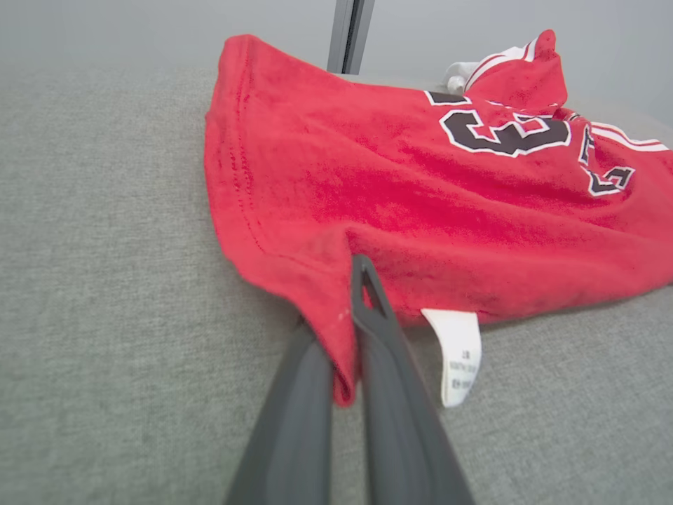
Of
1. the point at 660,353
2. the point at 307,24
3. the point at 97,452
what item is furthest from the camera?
the point at 307,24

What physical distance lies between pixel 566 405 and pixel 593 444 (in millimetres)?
15

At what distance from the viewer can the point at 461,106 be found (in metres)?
0.22

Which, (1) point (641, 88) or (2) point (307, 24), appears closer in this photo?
(2) point (307, 24)

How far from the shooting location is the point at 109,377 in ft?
0.37

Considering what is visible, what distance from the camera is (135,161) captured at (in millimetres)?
181

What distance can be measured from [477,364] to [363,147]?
10.9 cm

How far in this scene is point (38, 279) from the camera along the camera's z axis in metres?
0.13

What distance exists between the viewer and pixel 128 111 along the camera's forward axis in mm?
216

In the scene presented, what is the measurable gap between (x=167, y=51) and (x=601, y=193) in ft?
2.03

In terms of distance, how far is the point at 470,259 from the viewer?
0.13m

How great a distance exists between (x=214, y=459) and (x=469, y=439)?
0.08m

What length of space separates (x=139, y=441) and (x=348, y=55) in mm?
667

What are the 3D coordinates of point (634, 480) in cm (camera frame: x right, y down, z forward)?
(10.8, 8.3, 11.6)

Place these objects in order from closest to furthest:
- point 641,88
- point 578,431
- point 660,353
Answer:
point 578,431, point 660,353, point 641,88

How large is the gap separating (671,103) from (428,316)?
46.71 inches

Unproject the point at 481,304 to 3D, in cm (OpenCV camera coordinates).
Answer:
(5.8, 2.1, 13.6)

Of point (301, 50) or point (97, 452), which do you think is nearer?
point (97, 452)

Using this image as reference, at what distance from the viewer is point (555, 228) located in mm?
164

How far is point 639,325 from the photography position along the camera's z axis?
6.25 inches

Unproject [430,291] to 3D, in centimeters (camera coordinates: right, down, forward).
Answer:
(3.6, 1.5, 13.0)

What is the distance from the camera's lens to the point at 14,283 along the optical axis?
0.419ft

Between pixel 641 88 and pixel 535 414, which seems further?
pixel 641 88
